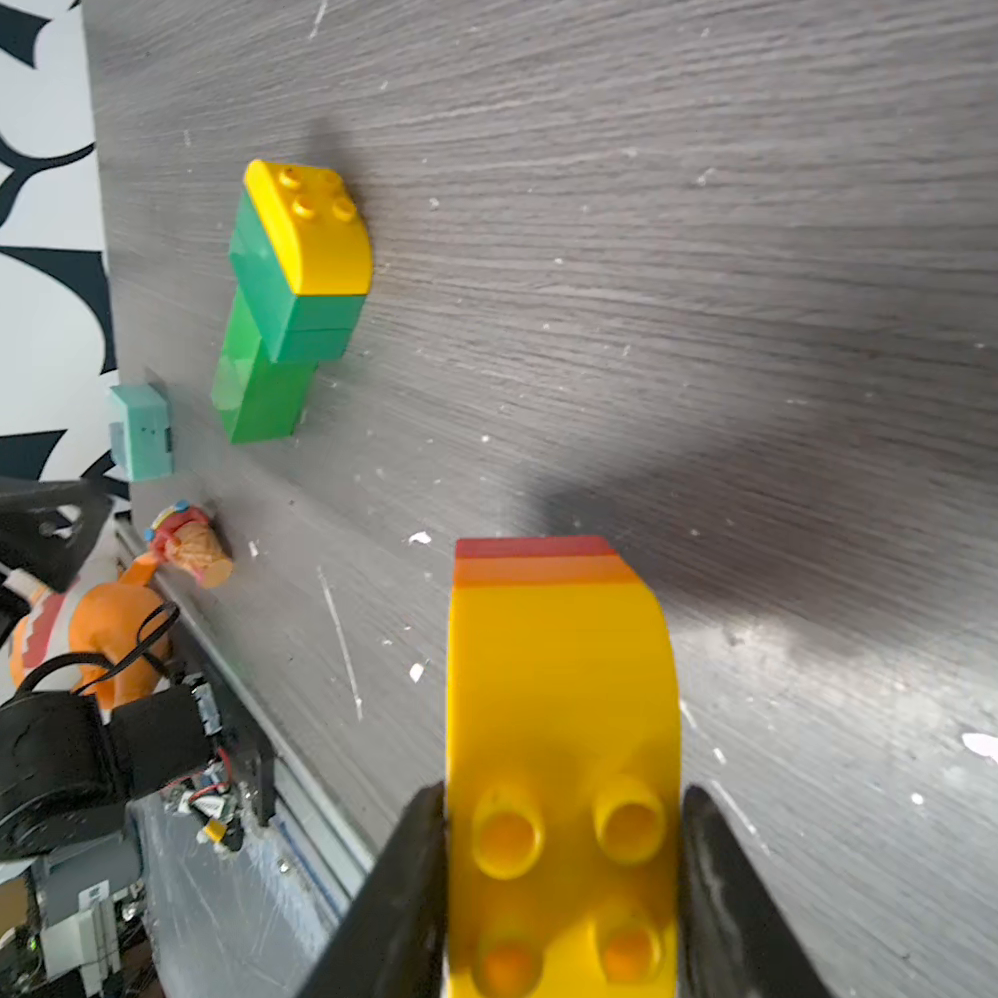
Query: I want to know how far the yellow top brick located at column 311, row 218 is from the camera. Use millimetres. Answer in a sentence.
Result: The yellow top brick located at column 311, row 218 is at a depth of 269 millimetres.
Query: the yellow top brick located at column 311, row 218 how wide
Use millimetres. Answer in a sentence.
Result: The span of the yellow top brick located at column 311, row 218 from edge to edge is 36 millimetres.
